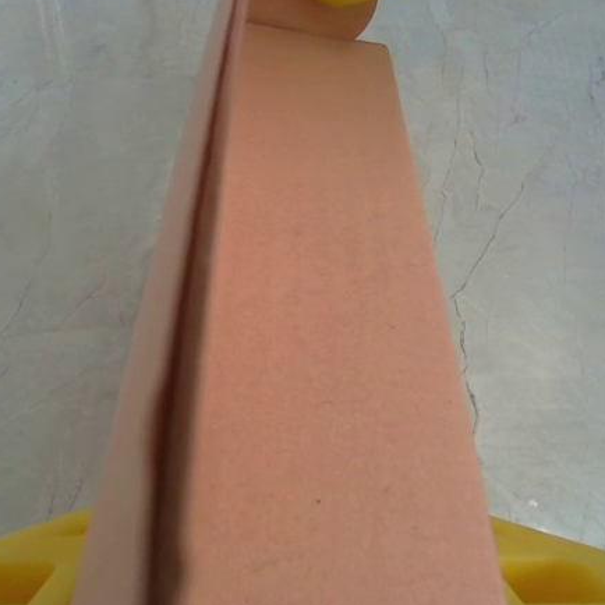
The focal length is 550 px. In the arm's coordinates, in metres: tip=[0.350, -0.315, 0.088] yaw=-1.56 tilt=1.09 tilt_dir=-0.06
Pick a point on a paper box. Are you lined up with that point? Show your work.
Paper box: at (305, 378)
Where the gripper would land, going straight down: (272, 531)
Offset right in the image ≈ -0.002 m
Offset up in the image ≈ 0.003 m
Image right, in the arm's axes = (cos(yaw), sin(yaw)) = (cos(-1.56), sin(-1.56)) = (0.011, -1.000)
Image up, in the arm's axes = (-sin(yaw), cos(yaw)) = (1.000, 0.011)
Move = offset right · image right + offset up · image up = -0.002 · (0.011, -1.000) + 0.003 · (1.000, 0.011) = (0.003, 0.002) m
Goal = tip + move = (0.350, -0.315) + (0.003, 0.002) = (0.353, -0.313) m
Length of the move = √(0.003² + 0.002²) = 0.004 m
Lined up (within 0.02 m)? 0.004 < 0.02, so yes
